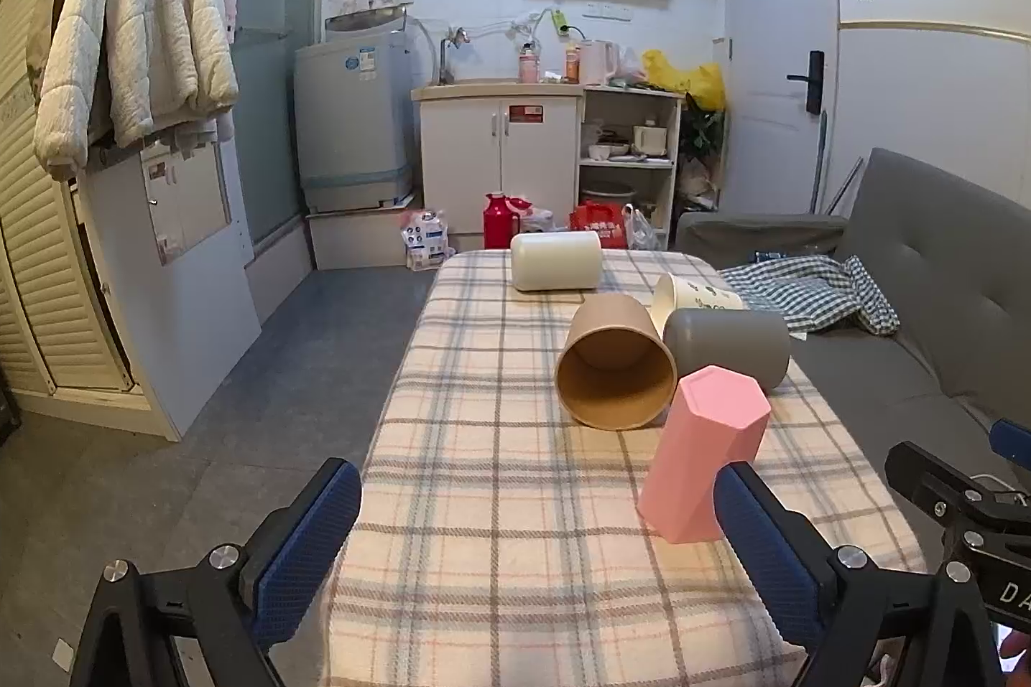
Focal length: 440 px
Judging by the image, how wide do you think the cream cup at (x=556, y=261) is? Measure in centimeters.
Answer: ~7.1 centimeters
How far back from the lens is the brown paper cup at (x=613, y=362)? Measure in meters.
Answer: ~0.391 meters
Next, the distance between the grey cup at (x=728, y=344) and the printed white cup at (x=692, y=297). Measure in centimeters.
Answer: ~7.8 centimeters
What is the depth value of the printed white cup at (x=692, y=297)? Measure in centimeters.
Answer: ~40.2 centimeters
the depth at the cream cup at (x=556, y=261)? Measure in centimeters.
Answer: ~50.7 centimeters
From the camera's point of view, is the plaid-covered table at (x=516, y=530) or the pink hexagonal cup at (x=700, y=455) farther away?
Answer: the plaid-covered table
